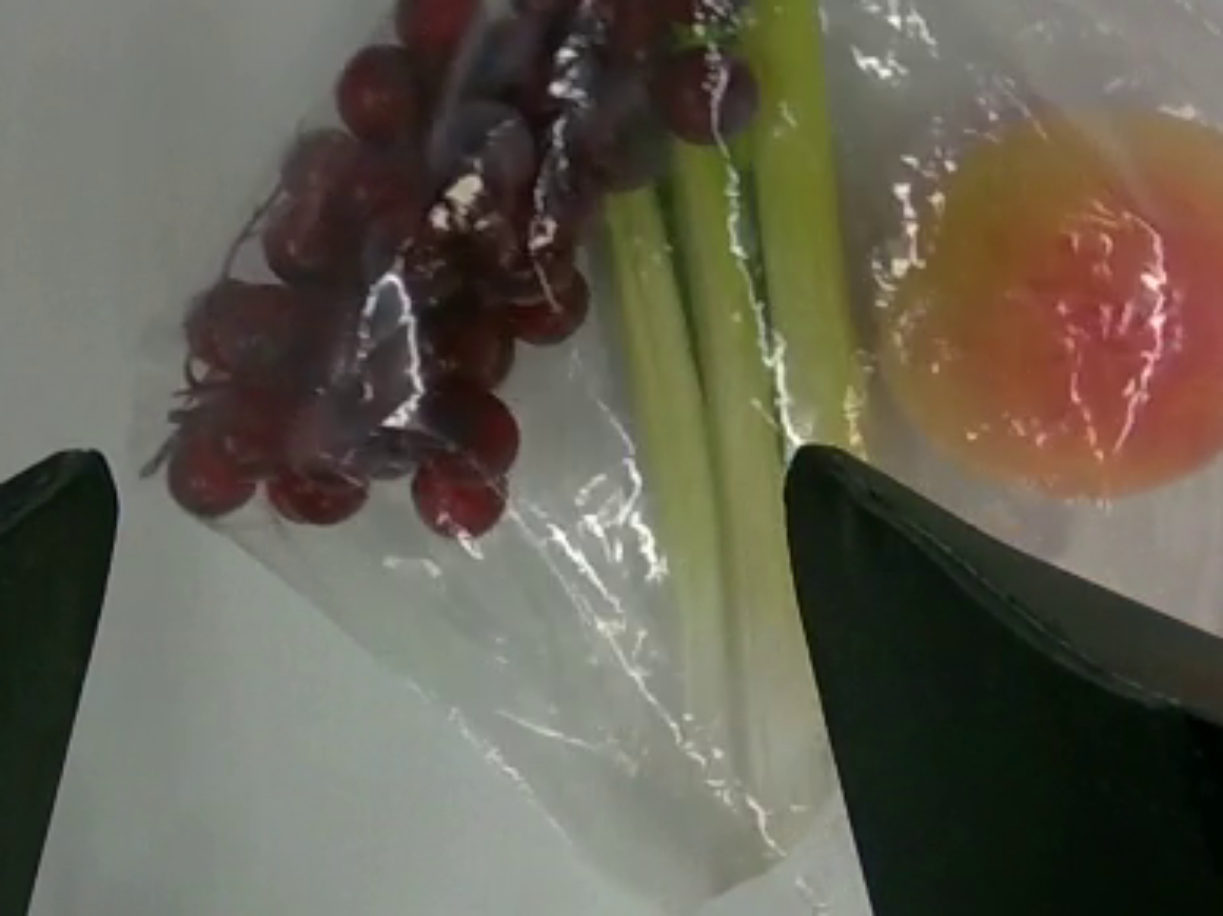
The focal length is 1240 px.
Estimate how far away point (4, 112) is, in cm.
32.6
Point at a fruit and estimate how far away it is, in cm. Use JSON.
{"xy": [1104, 292], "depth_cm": 21.8}
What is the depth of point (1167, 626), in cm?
9.2
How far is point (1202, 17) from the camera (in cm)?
26.9
